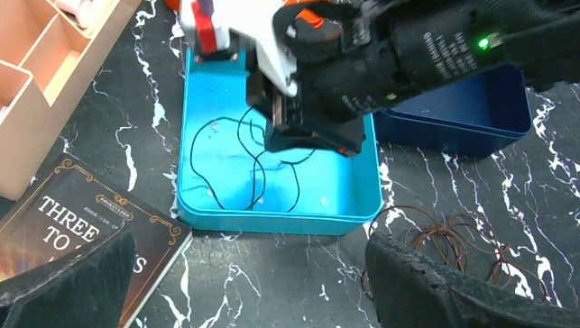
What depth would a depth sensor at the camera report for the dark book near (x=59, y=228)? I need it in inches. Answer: About 12.6 inches
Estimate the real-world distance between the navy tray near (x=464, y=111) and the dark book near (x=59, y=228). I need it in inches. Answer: About 18.6 inches
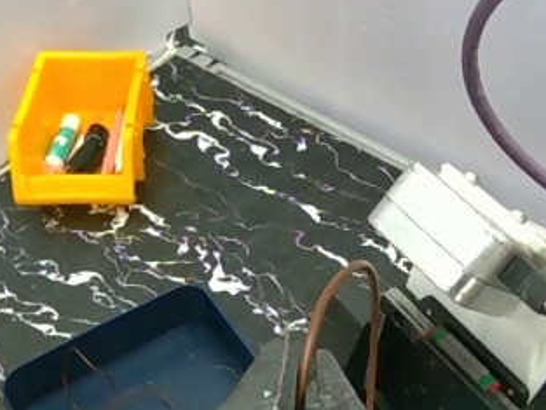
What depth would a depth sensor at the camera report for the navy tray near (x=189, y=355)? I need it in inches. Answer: About 26.3 inches
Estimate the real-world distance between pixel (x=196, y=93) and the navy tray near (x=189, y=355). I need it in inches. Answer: About 14.6 inches
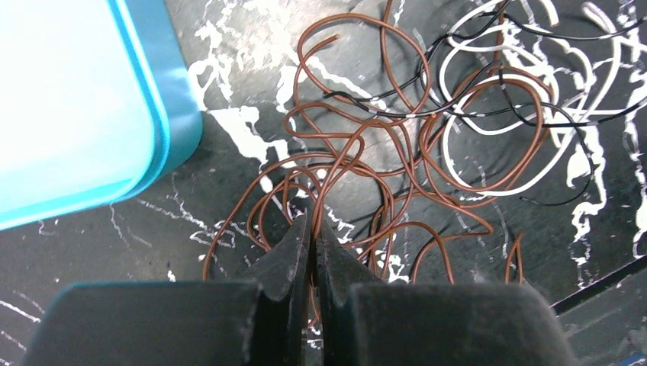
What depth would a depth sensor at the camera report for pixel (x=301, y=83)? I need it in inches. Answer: About 5.8 inches
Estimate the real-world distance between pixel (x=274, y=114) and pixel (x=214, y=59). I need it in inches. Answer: About 1.4 inches
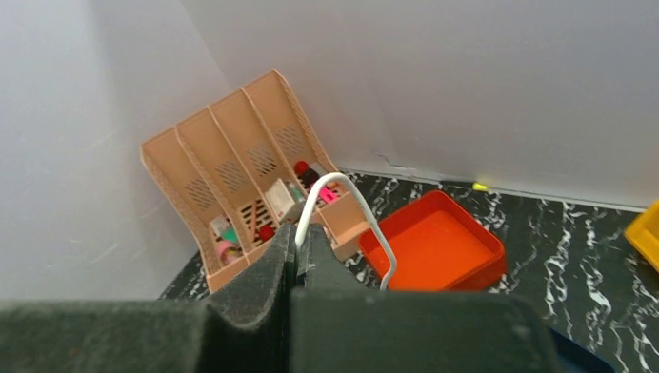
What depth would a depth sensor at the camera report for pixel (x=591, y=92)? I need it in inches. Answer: About 23.5 inches
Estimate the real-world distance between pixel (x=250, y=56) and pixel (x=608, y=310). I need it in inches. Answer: About 31.7 inches
